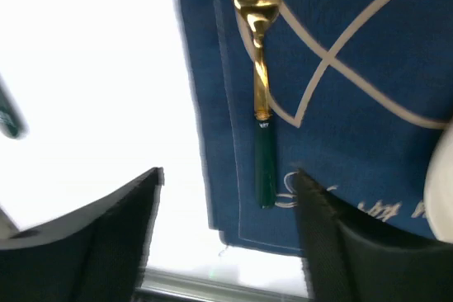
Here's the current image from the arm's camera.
- required jaw opening for the green handle at pixel (x=264, y=145) (millimeters): 14
- the green handle at pixel (x=264, y=145) distance from viewpoint (millimeters): 208
